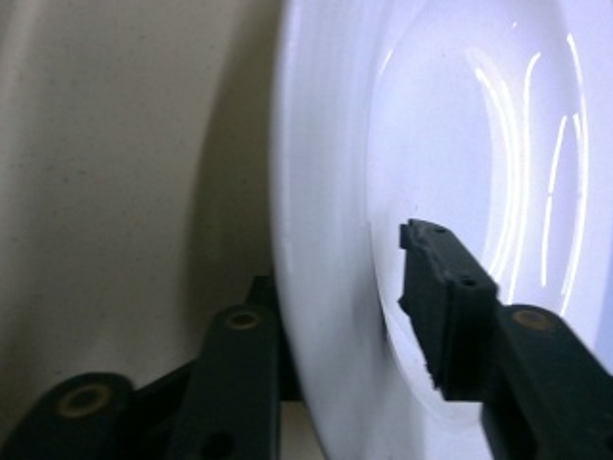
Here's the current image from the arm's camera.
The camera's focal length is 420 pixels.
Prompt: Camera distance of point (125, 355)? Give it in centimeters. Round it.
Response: ~9 centimetres.

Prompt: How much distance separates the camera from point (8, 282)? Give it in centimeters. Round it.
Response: ~8 centimetres.

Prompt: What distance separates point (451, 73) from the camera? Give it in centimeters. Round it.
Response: ~14 centimetres.

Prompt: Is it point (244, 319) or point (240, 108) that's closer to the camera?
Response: Point (244, 319).

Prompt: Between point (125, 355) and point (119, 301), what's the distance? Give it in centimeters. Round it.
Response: ~1 centimetre.

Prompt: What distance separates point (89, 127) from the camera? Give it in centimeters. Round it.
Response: ~8 centimetres.

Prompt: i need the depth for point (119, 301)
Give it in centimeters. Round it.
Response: ~9 centimetres.

